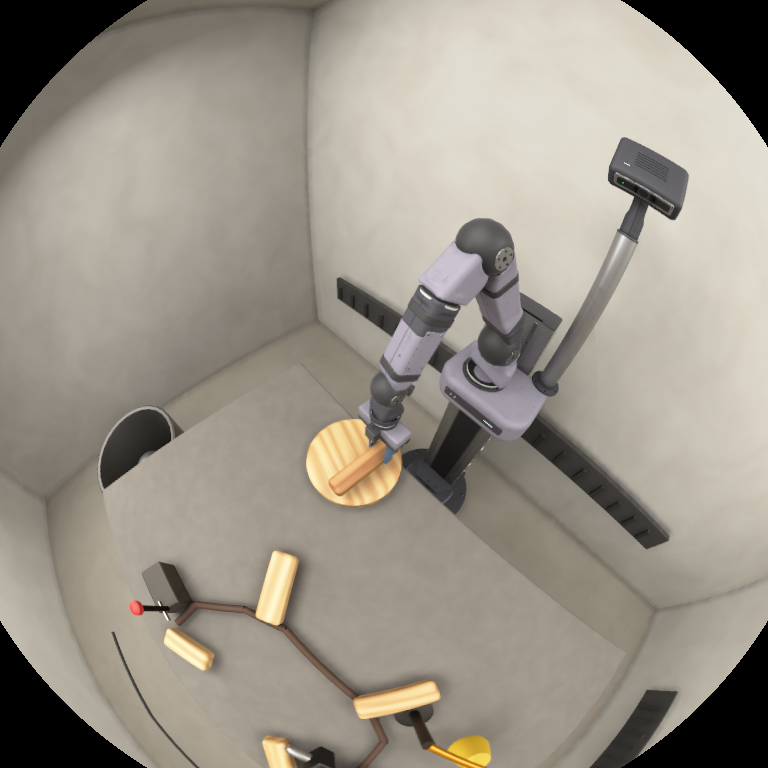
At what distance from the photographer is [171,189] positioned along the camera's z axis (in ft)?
2.967

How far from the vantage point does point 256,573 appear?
0.540 meters

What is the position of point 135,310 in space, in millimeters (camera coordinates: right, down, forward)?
(-1564, -463, 1160)

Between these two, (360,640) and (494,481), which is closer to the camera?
(360,640)

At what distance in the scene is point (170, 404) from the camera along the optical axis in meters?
1.715

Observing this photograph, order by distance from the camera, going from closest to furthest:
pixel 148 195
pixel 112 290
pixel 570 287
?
pixel 570 287
pixel 148 195
pixel 112 290

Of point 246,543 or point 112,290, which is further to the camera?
point 112,290

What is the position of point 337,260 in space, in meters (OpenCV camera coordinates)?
(-0.324, -0.861, 1.745)

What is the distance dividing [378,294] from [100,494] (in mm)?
2573

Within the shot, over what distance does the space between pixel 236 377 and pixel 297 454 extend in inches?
58.91

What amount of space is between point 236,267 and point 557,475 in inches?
93.44

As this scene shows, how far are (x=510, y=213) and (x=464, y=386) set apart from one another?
696mm

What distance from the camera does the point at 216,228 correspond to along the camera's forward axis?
1280mm

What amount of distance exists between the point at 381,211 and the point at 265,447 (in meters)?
1.240

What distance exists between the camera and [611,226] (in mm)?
536

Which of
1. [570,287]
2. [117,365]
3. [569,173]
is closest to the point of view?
[569,173]

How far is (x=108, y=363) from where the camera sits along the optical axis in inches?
45.31

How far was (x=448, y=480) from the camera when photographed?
1.360 m

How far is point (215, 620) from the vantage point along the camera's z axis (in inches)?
16.67

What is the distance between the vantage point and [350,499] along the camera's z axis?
0.683m

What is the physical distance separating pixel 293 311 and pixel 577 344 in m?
2.130

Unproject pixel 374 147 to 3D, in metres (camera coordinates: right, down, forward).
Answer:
(-0.047, -1.177, 0.994)

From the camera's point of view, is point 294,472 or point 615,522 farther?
point 615,522
